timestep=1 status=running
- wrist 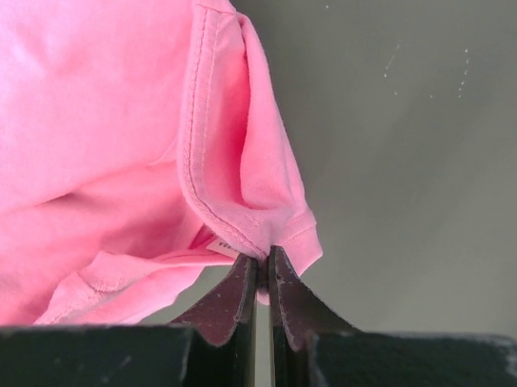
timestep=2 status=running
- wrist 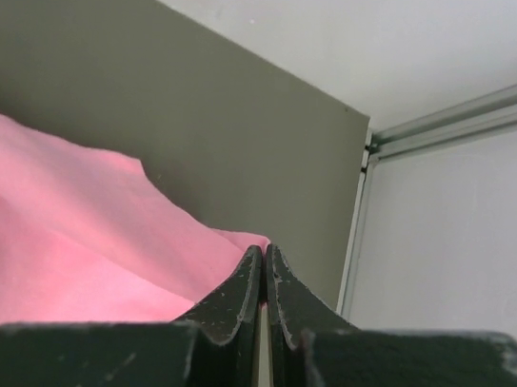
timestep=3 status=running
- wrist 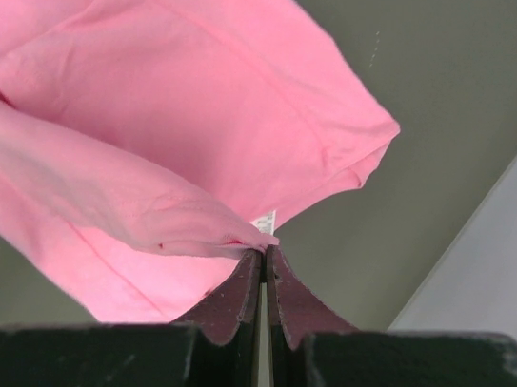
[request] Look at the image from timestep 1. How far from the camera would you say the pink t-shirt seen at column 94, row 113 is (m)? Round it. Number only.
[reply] 0.18
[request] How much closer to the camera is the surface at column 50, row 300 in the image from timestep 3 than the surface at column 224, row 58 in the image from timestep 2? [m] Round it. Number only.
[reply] 0.08
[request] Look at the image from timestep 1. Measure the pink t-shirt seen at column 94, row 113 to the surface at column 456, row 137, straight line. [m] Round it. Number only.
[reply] 0.21
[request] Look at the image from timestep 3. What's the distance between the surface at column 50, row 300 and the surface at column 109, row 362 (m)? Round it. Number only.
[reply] 0.30
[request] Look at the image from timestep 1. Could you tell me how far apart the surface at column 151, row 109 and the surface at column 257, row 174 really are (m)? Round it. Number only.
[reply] 0.07
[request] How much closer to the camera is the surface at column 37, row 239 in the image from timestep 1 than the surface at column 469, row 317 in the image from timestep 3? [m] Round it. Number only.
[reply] 0.19
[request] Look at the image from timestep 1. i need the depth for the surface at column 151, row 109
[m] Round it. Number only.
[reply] 0.18
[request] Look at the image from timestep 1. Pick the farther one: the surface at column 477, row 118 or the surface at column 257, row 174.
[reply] surface at column 477, row 118
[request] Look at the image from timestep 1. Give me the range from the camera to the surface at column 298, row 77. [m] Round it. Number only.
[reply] 0.20
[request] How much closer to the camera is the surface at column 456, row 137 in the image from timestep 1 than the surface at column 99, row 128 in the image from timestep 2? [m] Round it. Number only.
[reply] 0.07
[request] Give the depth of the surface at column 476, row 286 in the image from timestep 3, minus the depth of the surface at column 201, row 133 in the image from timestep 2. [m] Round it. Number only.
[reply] 0.06
